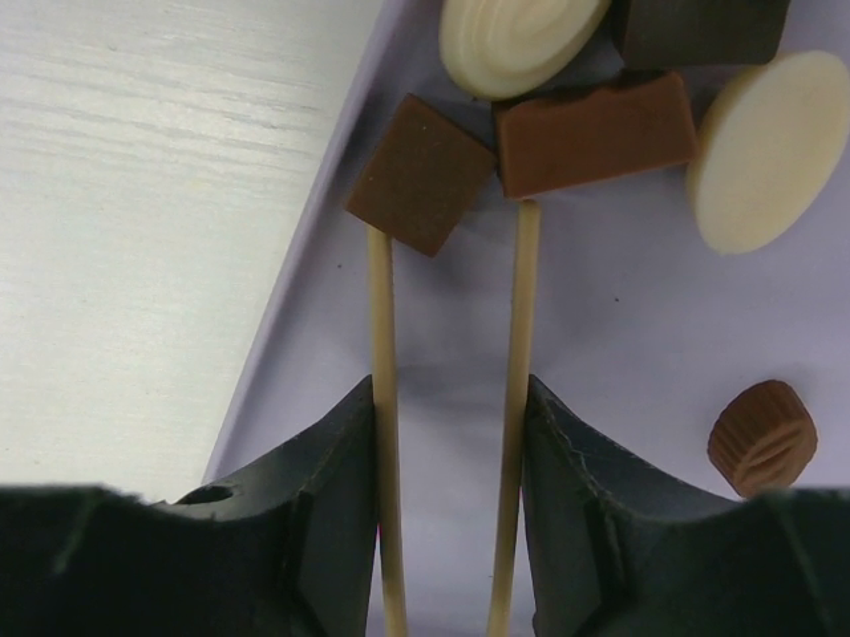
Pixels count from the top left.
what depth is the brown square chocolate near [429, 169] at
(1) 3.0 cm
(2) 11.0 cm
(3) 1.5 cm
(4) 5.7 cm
2
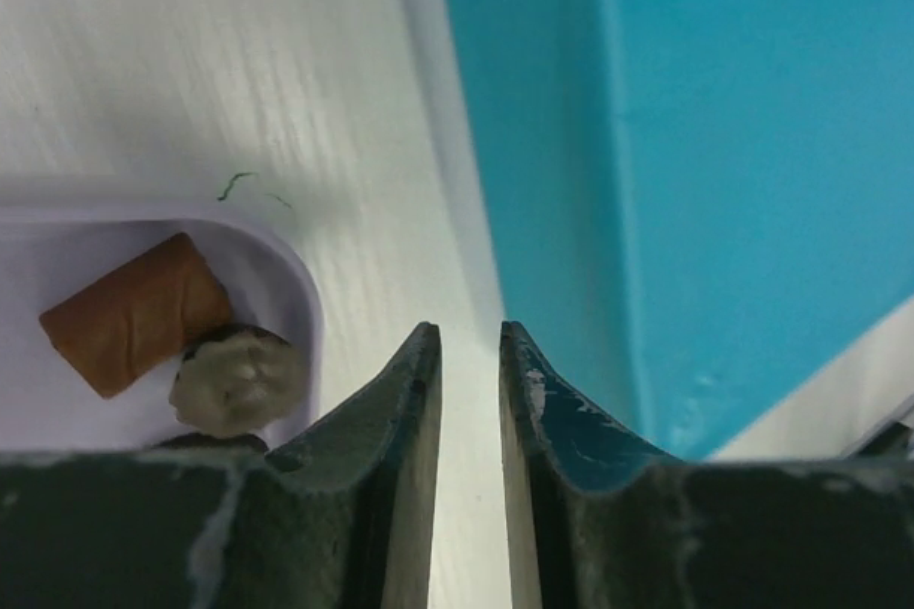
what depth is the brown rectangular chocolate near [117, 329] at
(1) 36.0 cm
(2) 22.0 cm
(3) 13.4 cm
3
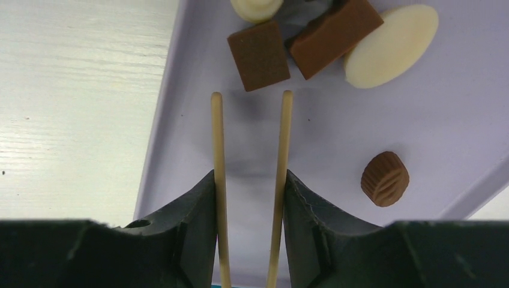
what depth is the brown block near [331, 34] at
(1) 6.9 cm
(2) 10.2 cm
2
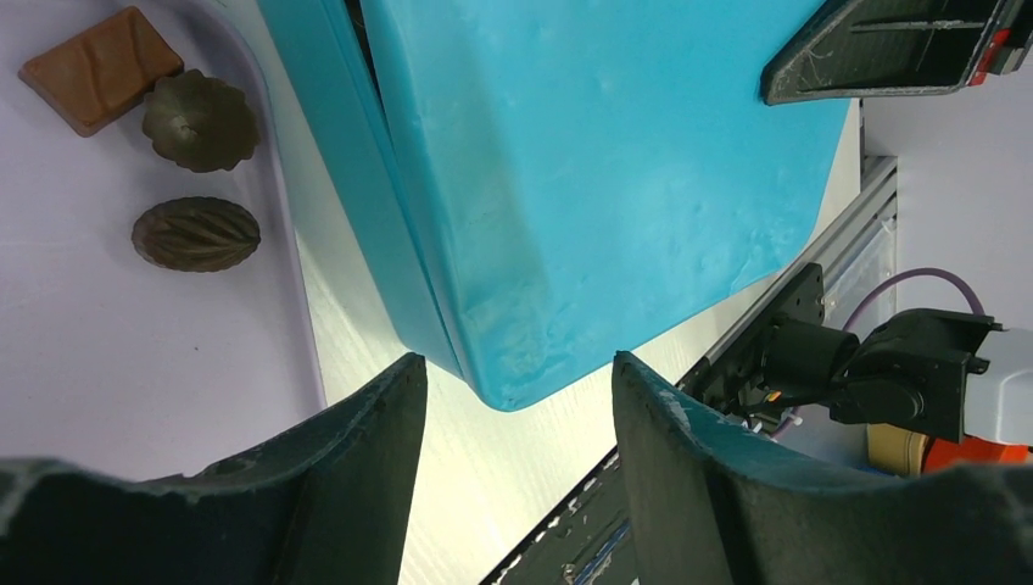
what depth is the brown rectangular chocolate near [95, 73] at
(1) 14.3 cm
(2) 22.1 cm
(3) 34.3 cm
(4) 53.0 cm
1
